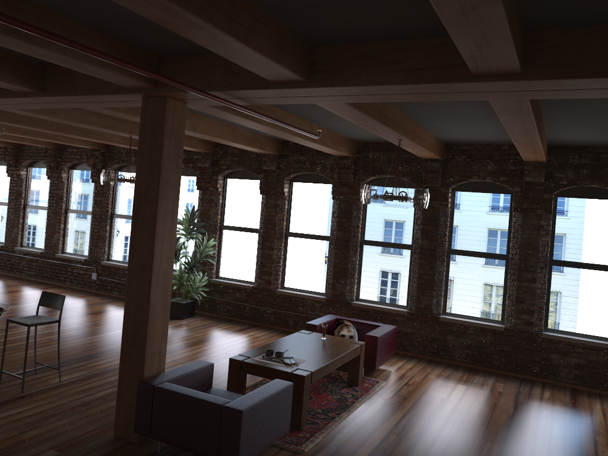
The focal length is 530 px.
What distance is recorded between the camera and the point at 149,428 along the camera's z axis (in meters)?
4.43

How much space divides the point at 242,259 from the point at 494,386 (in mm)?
4989

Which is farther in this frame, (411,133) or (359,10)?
(411,133)

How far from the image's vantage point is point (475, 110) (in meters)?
5.66

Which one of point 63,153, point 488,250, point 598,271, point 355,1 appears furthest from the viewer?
point 63,153

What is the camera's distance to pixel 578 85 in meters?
3.25

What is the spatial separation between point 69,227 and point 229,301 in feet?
15.8

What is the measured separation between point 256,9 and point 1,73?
9.70ft

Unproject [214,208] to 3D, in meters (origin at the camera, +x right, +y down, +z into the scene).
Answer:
(-1.75, 0.10, 10.26)

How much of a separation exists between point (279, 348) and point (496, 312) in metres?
3.73

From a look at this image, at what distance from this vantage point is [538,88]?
11.2ft

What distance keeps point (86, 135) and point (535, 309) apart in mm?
7859

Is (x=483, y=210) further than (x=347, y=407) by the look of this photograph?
Yes

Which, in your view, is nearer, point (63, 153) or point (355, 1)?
point (355, 1)

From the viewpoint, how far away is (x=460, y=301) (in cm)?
826

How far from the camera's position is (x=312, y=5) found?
3.12 metres

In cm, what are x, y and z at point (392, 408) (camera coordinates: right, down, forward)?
(100, 233, 599)

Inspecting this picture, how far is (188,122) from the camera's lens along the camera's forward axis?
7.20m

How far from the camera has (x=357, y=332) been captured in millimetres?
7730

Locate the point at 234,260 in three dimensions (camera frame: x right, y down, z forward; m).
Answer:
(-1.35, 1.10, 10.16)

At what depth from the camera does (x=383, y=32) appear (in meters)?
3.48

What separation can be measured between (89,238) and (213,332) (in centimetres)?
465

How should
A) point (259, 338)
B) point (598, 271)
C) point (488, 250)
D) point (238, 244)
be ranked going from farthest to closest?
point (238, 244)
point (259, 338)
point (488, 250)
point (598, 271)
